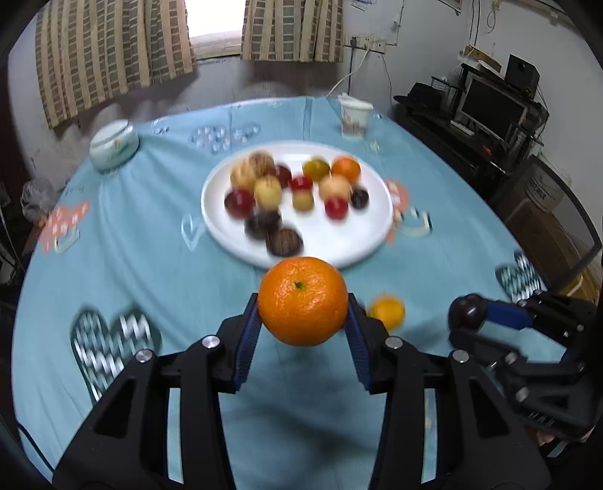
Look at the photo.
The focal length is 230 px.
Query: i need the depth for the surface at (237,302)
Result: From the viewpoint of this photo, the surface at (237,302) is 22.7 centimetres away.
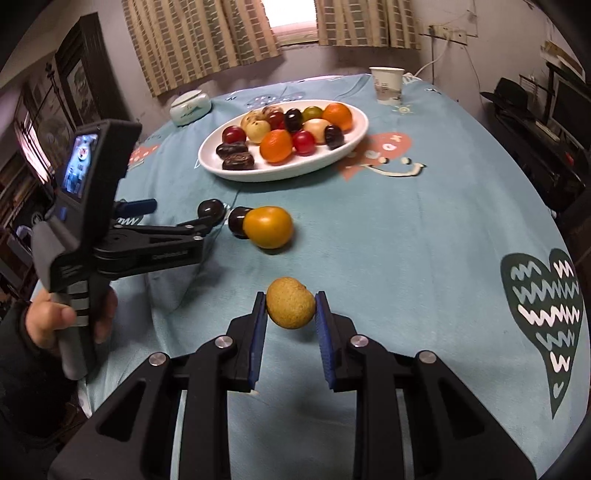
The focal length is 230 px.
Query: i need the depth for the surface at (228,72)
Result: From the viewpoint of this photo, the surface at (228,72) is 98.3 centimetres away.
